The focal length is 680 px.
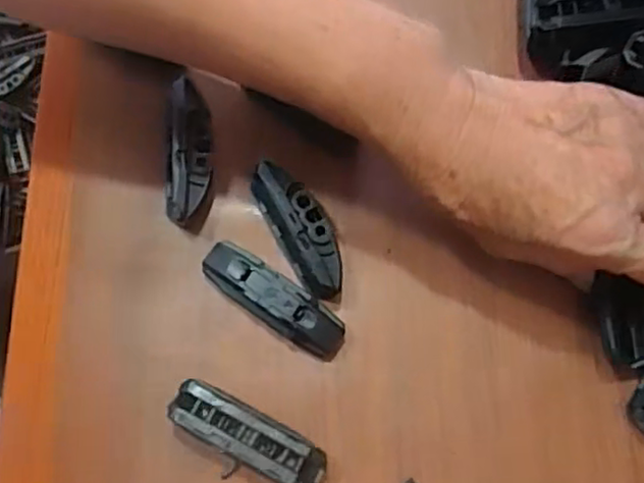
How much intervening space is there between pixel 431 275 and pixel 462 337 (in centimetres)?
3.3

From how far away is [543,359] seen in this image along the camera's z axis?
0.323 meters

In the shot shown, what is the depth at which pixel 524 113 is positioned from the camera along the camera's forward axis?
10.67 inches

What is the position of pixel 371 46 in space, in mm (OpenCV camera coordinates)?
(19, -73, 257)

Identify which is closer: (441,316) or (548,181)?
(548,181)

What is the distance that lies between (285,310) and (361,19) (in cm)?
12.8

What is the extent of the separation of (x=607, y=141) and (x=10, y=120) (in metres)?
0.609

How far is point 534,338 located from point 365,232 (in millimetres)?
94

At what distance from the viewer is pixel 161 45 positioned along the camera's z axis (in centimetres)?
27.1

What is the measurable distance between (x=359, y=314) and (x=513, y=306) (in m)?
0.074

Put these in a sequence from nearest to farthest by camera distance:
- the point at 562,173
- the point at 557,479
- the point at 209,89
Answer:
the point at 562,173
the point at 557,479
the point at 209,89

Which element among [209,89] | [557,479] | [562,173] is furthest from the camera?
[209,89]

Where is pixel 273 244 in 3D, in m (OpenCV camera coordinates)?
(-0.024, 0.001, 0.334)

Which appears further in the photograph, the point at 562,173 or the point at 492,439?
the point at 492,439

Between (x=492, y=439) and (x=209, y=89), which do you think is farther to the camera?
(x=209, y=89)

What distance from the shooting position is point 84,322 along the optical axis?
31.7 cm

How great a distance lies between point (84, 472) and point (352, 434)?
0.403ft

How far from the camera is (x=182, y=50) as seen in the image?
0.269m

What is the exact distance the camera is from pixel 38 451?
1.005 feet

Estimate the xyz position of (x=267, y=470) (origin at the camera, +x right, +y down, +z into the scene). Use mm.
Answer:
(-23, 98, 291)

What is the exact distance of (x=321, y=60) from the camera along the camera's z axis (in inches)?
9.86

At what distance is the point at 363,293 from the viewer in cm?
32.9

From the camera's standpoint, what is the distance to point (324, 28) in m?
0.250
